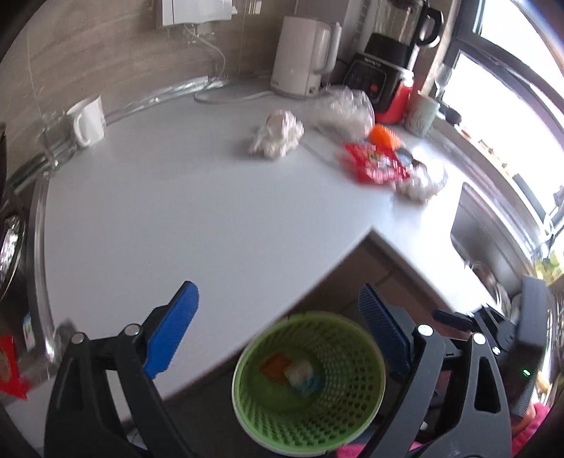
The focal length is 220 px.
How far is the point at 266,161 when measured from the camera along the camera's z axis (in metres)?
0.330

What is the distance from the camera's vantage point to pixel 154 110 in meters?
0.417

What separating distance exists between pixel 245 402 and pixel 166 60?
79.0 centimetres

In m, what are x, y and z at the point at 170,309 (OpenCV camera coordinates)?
(-0.047, 0.035, 0.082)

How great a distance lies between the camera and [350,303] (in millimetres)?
426

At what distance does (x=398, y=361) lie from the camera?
2.51 inches

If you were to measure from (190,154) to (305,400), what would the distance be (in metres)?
0.619

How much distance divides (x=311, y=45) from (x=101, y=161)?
21.57 inches

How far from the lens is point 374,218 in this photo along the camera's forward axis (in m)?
0.290

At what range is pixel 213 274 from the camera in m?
0.211

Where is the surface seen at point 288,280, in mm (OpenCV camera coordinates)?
(11, 52, 220)

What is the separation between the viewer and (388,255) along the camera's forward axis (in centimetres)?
27.6

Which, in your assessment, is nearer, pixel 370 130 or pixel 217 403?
pixel 370 130

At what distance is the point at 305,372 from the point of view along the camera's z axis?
1.572 feet

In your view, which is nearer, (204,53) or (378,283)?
(378,283)

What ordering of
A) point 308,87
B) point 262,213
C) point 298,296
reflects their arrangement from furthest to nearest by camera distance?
point 308,87 > point 262,213 > point 298,296

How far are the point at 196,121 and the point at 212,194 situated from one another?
0.751 feet

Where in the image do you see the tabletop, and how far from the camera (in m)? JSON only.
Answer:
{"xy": [176, 218], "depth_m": 0.244}

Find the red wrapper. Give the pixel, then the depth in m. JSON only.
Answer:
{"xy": [375, 166], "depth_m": 0.334}
